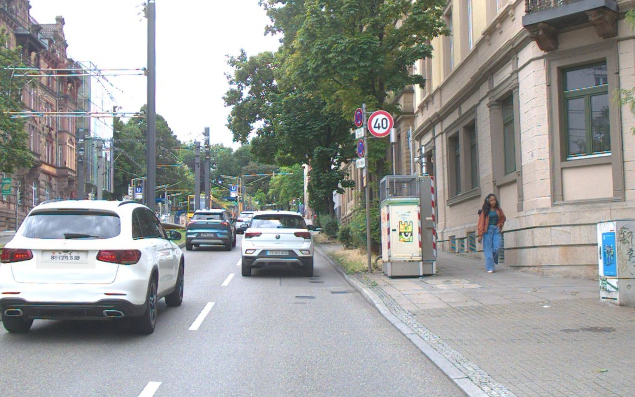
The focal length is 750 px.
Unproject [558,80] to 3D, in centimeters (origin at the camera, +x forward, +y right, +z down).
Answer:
(1565, 496, -233)

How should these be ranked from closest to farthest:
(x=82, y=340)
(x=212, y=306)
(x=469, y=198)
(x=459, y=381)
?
1. (x=459, y=381)
2. (x=82, y=340)
3. (x=212, y=306)
4. (x=469, y=198)

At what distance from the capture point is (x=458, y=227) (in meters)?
23.2

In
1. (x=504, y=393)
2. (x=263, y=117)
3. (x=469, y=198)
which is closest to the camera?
(x=504, y=393)

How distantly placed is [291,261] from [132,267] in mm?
9046

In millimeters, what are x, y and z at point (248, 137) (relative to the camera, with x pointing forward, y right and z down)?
(39088, -3617, -3029)

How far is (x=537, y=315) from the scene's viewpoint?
1069 cm

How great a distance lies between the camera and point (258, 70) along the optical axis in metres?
37.7

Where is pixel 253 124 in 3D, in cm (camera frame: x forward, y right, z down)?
(3833, -329, -363)

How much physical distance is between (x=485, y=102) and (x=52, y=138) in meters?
65.8

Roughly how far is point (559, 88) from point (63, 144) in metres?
70.9

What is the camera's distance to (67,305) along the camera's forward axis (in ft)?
26.2

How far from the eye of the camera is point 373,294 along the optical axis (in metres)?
13.5

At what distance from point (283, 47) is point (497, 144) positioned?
9.25 meters

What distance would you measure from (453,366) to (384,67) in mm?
10968

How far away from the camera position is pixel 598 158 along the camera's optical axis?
600 inches

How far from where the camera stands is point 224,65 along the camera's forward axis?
40.1 meters

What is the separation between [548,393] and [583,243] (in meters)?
9.00

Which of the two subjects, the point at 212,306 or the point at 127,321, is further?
the point at 212,306

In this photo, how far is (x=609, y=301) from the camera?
38.2ft

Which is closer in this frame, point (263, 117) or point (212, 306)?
point (212, 306)

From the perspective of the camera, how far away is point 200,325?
10.5 meters

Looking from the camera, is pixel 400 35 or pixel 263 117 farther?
pixel 263 117
